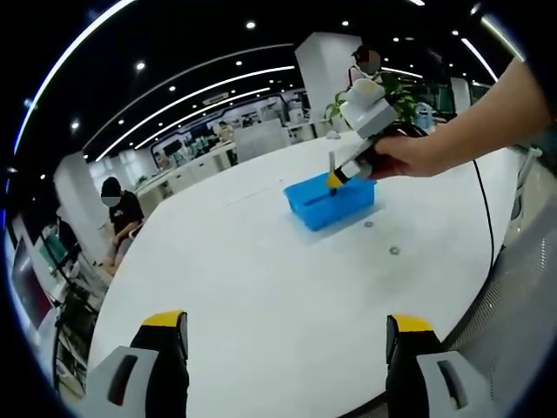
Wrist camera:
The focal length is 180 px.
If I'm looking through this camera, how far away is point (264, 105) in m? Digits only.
4.297

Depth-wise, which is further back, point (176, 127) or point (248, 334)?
point (176, 127)

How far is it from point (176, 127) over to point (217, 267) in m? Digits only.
5.587

